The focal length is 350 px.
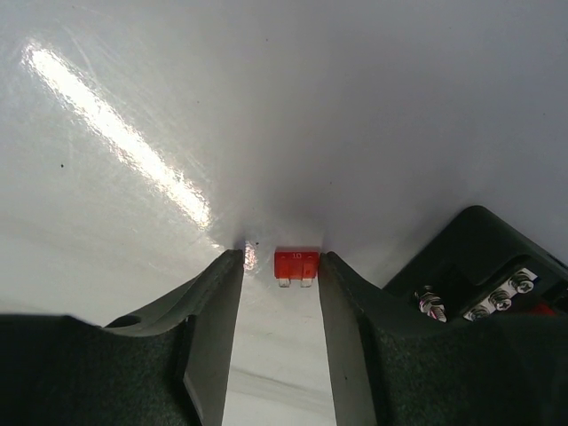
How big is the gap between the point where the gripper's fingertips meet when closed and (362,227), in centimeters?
4.0

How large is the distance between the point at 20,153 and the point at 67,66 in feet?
0.128

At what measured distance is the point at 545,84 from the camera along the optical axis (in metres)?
0.118

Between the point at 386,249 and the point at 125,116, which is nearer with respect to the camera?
the point at 125,116

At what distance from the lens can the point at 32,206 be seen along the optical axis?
0.446 feet

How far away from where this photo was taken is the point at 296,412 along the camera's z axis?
0.690 feet

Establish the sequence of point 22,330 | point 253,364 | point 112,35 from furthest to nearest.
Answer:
point 253,364 > point 112,35 > point 22,330

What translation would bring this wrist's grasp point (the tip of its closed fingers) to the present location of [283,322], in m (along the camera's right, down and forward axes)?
(0.004, 0.035, 0.023)

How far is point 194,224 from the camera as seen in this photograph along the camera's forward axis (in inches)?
5.61

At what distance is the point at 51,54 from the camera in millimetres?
110

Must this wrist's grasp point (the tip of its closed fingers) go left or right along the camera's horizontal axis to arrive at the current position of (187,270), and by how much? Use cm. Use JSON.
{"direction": "left", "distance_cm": 3.8}

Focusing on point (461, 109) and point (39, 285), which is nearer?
point (461, 109)

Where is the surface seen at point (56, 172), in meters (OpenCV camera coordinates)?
(-0.086, -0.016, 0.129)

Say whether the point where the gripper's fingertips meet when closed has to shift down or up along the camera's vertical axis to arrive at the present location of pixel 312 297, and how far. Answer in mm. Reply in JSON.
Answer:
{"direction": "down", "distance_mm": 21}

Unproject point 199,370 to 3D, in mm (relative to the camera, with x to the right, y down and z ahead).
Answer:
(-18, 33, 73)

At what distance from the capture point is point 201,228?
0.143 metres

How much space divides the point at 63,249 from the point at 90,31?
3.49 inches

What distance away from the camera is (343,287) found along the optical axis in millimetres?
99

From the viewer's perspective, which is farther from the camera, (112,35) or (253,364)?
(253,364)

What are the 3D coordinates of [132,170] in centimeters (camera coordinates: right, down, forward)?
(-5.8, -1.7, 13.0)

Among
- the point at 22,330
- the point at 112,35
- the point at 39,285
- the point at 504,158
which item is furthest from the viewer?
the point at 39,285

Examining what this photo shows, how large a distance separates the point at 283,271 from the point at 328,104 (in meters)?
0.071

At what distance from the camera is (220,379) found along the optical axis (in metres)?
0.099

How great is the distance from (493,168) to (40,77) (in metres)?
0.164

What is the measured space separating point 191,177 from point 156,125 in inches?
0.86

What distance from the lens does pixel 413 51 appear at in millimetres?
112

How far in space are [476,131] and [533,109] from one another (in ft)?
0.067
